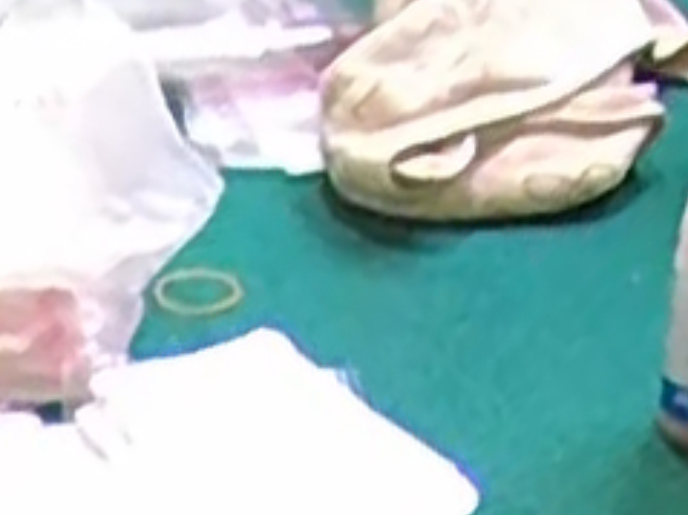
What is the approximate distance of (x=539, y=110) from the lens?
74.8 centimetres

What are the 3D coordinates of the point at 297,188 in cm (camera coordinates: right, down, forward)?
(-1.8, -2.7, 76.2)

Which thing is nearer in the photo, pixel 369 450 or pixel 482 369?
pixel 369 450

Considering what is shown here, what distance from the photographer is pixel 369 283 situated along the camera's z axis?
2.286ft

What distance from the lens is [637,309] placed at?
67.6 cm

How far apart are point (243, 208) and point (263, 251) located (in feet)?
0.133

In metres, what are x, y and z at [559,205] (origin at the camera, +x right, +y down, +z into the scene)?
(0.083, -0.020, 0.752)

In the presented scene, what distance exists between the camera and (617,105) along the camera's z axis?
78.5 centimetres

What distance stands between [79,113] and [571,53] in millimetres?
245

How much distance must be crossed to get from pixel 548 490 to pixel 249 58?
0.318 meters

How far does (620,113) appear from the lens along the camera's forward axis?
770 millimetres

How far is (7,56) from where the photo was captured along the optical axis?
63.0 cm

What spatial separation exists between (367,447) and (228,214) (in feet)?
0.606

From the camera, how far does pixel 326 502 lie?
21.70 inches

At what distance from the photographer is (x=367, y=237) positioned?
0.732 metres

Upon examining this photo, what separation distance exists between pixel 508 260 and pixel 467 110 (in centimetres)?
6.5

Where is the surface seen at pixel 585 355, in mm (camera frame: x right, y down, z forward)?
(81, 33, 651)

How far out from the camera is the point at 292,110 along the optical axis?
2.634 ft

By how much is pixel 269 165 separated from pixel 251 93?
0.055 m
